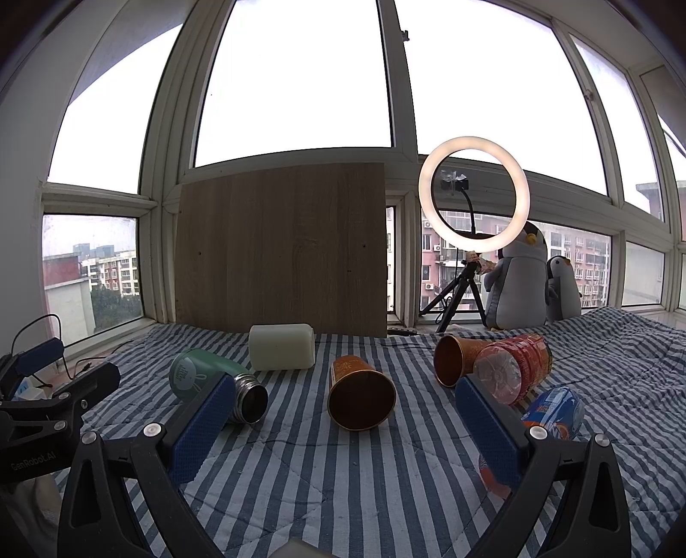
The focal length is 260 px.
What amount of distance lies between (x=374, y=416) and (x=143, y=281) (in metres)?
0.753

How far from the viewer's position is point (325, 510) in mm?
154

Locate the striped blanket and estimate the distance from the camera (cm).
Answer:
(343, 494), 17.1 cm

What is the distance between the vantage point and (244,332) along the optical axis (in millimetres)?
601

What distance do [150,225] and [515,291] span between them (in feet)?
3.343

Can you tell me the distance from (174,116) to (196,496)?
958mm

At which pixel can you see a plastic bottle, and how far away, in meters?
[515,363], 0.247 meters

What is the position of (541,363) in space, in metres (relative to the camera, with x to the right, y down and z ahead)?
(0.250, 0.083, 0.259)

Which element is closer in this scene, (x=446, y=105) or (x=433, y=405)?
(x=433, y=405)

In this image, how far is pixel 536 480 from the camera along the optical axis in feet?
0.135

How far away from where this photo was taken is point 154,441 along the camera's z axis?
2.18 inches

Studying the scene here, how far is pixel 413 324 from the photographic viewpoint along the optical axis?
66.2 centimetres

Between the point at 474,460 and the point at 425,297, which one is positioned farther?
the point at 425,297

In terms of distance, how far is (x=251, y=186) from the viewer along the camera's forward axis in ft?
1.907

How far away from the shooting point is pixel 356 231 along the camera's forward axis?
572mm

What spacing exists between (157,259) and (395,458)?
0.785 metres

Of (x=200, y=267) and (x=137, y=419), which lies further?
(x=200, y=267)

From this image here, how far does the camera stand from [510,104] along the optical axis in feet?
1.836

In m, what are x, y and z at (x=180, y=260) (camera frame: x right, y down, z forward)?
(-0.436, -0.099, 0.605)

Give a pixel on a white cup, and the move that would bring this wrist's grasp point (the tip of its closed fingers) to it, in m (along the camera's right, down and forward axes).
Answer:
(282, 347), offset (-0.093, 0.037, 0.253)

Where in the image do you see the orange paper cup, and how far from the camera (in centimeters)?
[361,397], 28.2 centimeters
